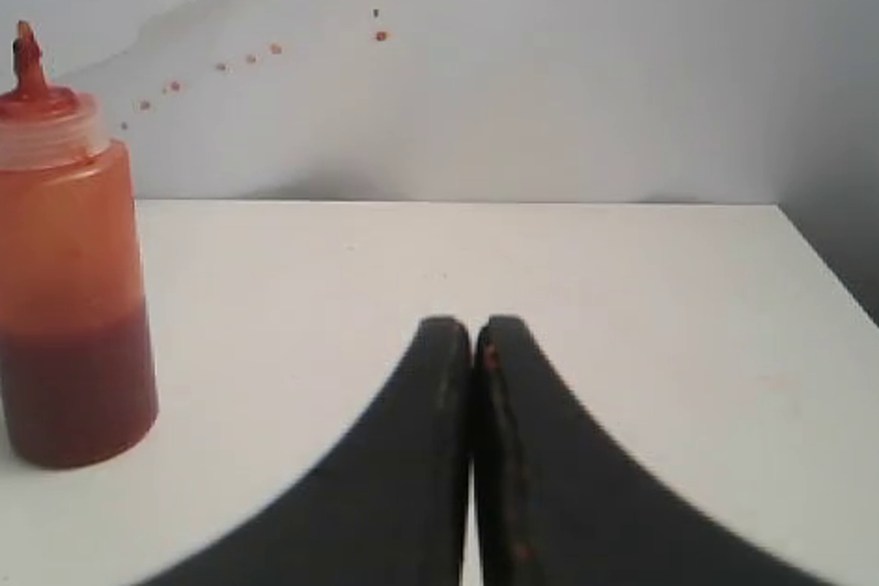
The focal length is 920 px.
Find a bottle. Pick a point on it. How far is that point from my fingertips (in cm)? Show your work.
Where the fingertips would meet: pixel (470, 430), depth ≈ 12.0 cm
Bottle: pixel (58, 286), depth ≈ 41.1 cm
Forward = object depth − fingertip depth = 41.1 − 12.0 = 29.1 cm
Right of the fingertips ≈ -17.9 cm
Down from the fingertips ≈ 1.7 cm
Distance = √(forward² + right² + down²) = √(29.1² + (-17.9)² + 1.7²) = 34.2 cm
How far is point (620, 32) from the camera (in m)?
0.71
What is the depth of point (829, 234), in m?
0.78
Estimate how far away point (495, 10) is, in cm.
70.9
